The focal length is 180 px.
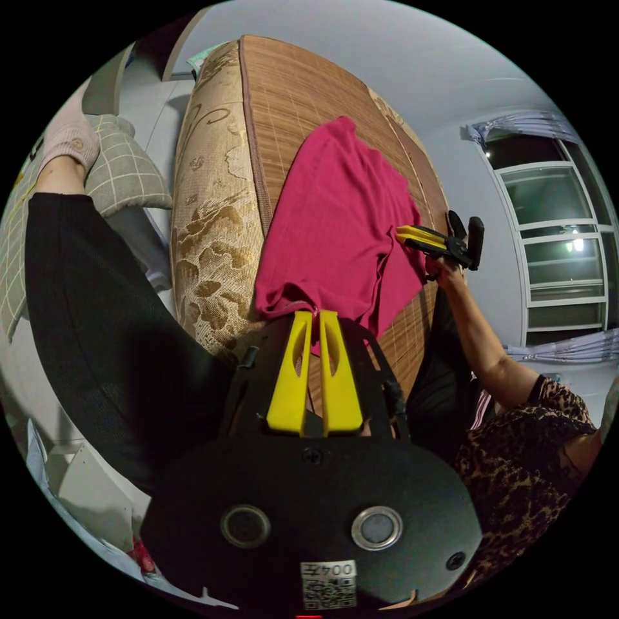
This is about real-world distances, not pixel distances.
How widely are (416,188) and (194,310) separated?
4.362ft

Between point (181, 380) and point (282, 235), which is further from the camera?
point (282, 235)

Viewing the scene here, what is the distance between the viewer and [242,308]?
0.295m

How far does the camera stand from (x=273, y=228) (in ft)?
0.986

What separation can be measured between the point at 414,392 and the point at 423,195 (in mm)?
1262

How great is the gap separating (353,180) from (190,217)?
0.449 metres

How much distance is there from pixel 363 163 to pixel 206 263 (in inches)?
23.21

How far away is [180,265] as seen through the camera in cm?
30.0

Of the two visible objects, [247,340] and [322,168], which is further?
[322,168]

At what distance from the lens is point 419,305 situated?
73.4 centimetres

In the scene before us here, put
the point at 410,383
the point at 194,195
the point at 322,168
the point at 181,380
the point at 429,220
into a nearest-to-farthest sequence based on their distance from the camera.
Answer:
the point at 181,380 < the point at 194,195 < the point at 322,168 < the point at 410,383 < the point at 429,220

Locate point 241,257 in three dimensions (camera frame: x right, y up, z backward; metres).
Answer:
(-0.121, 0.099, -0.290)

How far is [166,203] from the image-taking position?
312mm

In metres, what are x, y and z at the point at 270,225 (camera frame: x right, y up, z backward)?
(-0.076, 0.163, -0.305)

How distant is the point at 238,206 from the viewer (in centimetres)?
28.2

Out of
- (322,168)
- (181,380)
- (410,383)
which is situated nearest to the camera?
(181,380)

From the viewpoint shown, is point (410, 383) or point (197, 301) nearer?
point (197, 301)

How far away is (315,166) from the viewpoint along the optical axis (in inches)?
14.54

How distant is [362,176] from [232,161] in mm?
395

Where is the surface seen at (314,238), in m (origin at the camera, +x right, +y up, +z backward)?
(0.005, 0.163, -0.366)

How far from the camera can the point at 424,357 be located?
0.797m

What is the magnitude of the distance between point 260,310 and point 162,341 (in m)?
0.158

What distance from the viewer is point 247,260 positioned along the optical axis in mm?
294
